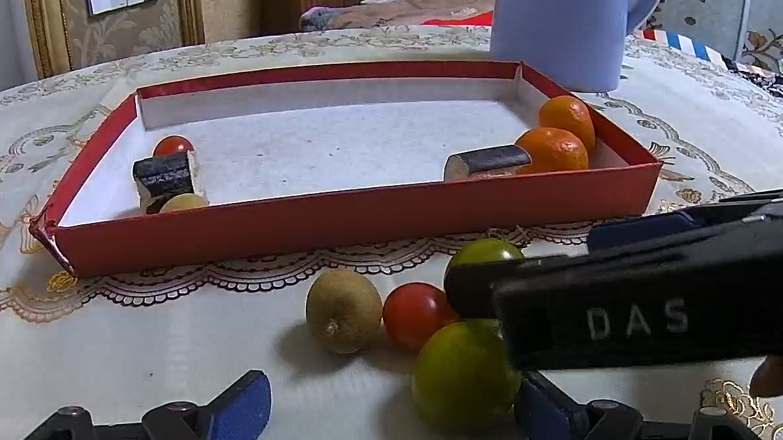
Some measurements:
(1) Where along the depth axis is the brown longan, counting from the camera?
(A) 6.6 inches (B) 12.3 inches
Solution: A
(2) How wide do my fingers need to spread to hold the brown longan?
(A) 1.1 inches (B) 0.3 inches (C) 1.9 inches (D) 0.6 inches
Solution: A
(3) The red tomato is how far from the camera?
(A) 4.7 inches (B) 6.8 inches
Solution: B
